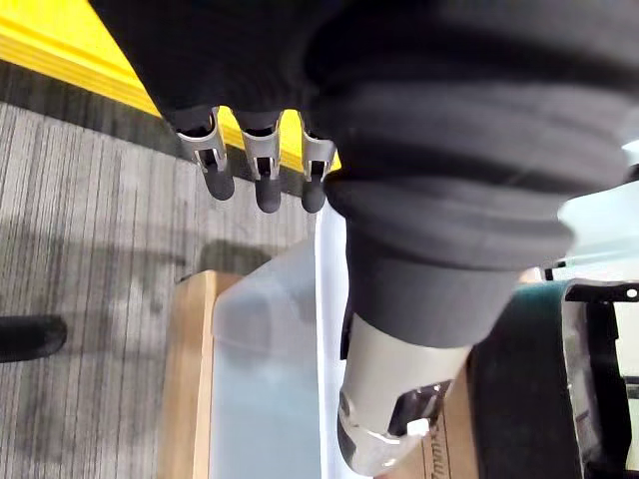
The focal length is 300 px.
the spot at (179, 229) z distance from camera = 24.0 in
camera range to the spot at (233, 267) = 26.1 in
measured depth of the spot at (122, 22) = 2.4 in
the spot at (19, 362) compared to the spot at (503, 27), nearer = the spot at (503, 27)
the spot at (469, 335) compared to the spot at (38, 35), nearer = the spot at (469, 335)
